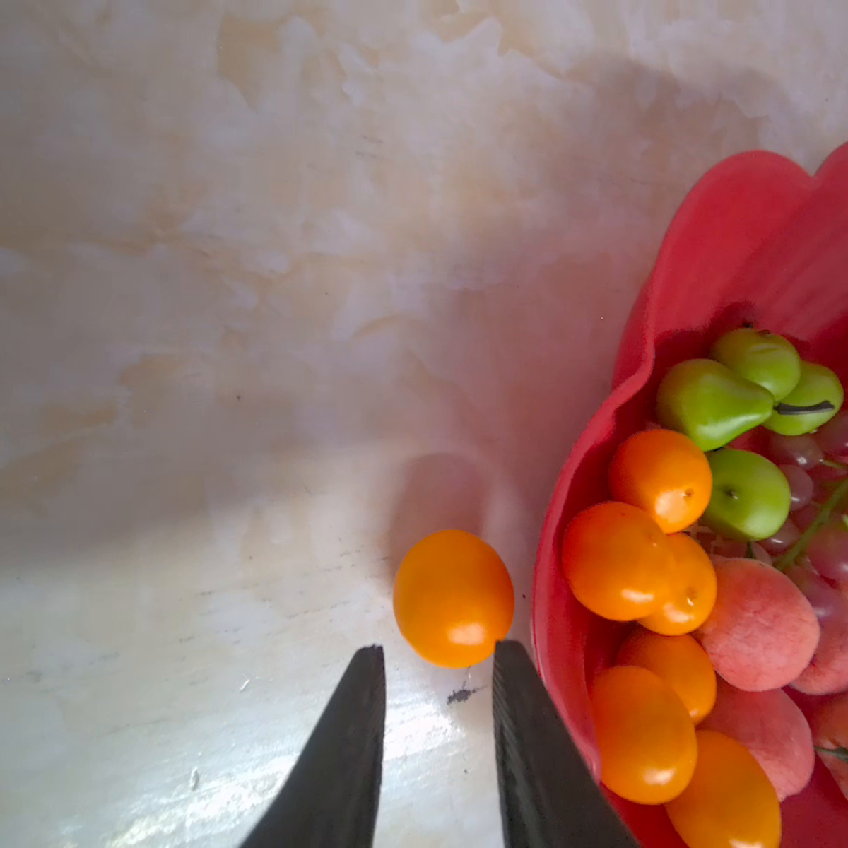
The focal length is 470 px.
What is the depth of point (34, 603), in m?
0.10
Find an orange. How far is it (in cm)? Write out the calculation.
Location: (454, 587)
Edges: (393, 598), (514, 598)
Size in pixels = 514 - 393 = 121 px
Actual size ≈ 3.2 cm
Depth = focal length · actual size / size in pixels = 470 · 3.2 / 121 = 12.4 cm
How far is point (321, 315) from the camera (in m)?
0.13
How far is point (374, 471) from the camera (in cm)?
13.7
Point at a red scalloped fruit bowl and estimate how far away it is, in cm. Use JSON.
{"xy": [803, 254], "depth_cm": 17.9}
